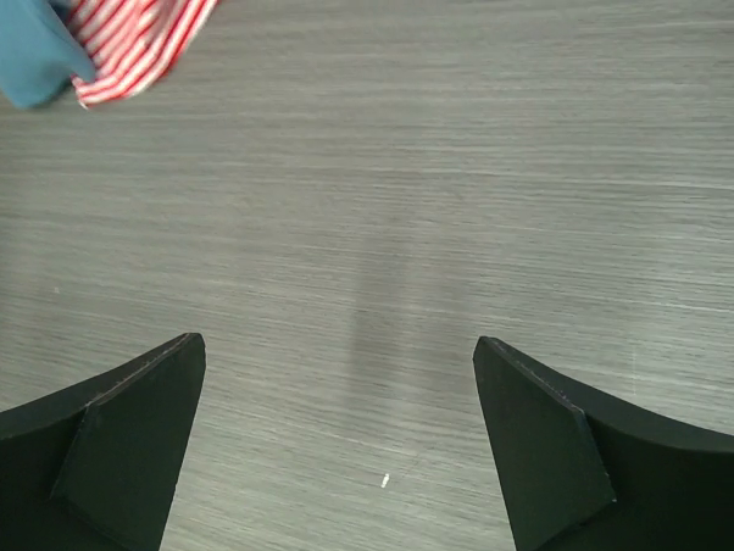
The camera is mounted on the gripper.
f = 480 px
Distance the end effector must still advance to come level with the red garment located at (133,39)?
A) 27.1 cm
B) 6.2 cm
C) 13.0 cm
A)
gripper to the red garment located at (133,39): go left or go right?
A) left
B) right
A)
